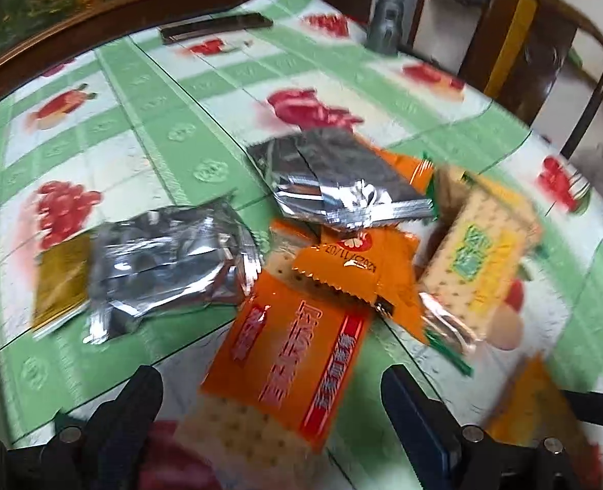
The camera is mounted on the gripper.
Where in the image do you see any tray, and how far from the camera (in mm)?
I can't see the tray here.

What's the distance to the long orange cracker pack from the camera position? A rough figure will do.
120mm

camera to point <8, 204> distance pls
A rough figure will do.
176mm

need distance point <26, 309> to point <409, 288>
A rough figure will do.
212mm

